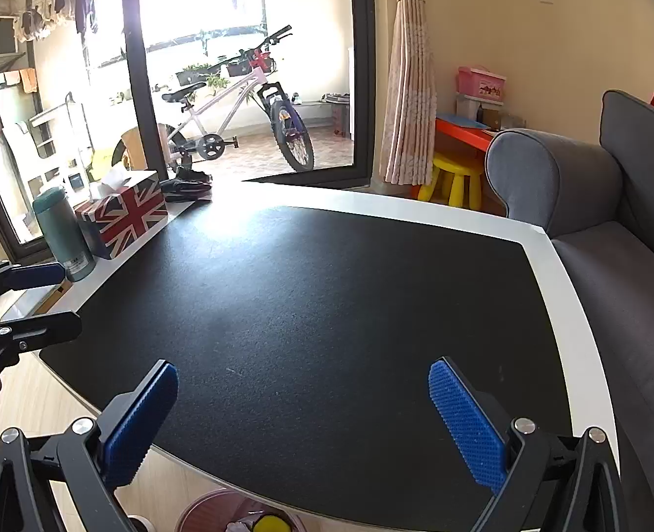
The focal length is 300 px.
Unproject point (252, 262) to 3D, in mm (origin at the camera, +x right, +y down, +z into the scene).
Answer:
(-103, -5, 413)

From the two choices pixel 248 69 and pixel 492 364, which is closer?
pixel 492 364

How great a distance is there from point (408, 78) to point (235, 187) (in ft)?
3.218

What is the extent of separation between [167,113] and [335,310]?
1604 millimetres

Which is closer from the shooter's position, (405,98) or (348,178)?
(405,98)

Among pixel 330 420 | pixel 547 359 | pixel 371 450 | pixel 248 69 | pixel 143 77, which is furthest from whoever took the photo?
pixel 248 69

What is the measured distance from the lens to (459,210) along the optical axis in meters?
0.543

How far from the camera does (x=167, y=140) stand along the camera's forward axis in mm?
1357

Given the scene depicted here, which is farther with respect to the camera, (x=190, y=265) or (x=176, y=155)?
(x=176, y=155)

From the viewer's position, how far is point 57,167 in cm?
185.2

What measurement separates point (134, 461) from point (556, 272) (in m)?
0.556

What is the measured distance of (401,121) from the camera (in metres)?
1.233

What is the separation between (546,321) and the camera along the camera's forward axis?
31.9cm

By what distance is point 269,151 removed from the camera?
177.4 centimetres

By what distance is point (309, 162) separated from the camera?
1835mm

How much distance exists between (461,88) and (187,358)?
5.423ft

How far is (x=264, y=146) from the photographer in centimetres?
178.1

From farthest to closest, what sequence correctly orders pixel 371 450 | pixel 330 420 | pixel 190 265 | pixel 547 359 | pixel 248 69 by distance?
pixel 248 69
pixel 190 265
pixel 547 359
pixel 330 420
pixel 371 450

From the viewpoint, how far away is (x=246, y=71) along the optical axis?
1415 millimetres

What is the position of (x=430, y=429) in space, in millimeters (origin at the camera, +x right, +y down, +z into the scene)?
(93, 140, 225)

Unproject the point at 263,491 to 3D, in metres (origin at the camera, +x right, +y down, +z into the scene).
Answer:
(-0.046, 0.174, 0.182)

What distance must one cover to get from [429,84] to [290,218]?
3.558ft

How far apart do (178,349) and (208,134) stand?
4.996ft
